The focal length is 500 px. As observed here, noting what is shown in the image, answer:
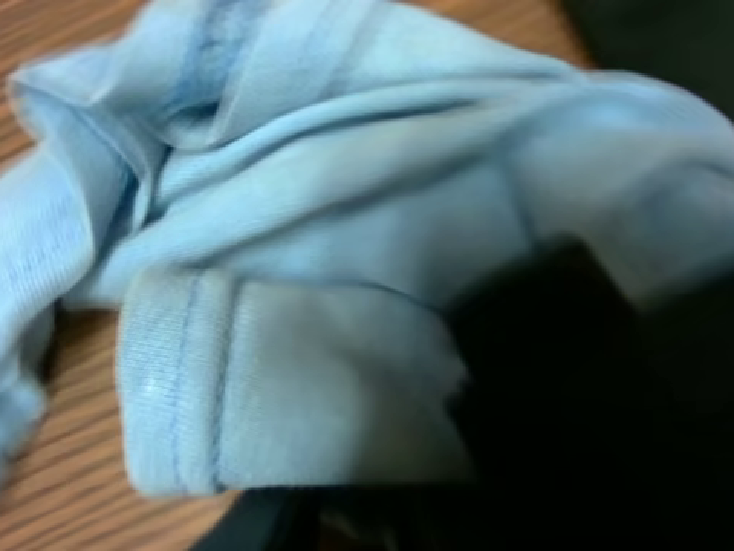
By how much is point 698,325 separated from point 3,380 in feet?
0.471

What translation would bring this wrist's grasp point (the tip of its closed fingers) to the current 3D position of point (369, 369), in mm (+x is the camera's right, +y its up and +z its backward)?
(3, 17, 0)

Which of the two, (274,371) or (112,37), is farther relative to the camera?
(112,37)

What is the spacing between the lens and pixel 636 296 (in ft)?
0.339

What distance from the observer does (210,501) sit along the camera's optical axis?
10.2 cm

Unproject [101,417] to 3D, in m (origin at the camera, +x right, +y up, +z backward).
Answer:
(-0.057, -0.031, -0.105)

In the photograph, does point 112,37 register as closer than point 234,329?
No

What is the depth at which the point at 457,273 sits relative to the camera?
0.350 ft

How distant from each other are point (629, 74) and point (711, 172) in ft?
0.090

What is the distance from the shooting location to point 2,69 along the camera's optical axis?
0.114m

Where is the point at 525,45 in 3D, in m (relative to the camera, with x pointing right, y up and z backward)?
(0.035, 0.051, -0.109)

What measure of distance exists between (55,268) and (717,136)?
13.9 centimetres

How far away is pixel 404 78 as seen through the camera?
103 millimetres

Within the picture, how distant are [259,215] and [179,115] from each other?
27 millimetres

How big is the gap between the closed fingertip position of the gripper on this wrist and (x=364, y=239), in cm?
4.3

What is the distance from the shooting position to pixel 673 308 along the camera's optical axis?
0.335 feet

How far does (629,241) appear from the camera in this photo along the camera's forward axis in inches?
4.09

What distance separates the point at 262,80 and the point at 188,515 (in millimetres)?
90

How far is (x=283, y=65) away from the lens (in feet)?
0.322

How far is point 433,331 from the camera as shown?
4.09 inches

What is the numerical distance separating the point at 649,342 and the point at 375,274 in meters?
0.057

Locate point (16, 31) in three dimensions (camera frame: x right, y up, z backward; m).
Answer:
(-0.084, 0.058, -0.115)

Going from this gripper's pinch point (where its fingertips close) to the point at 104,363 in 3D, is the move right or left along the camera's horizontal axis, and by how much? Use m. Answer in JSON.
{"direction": "left", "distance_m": 0.054}
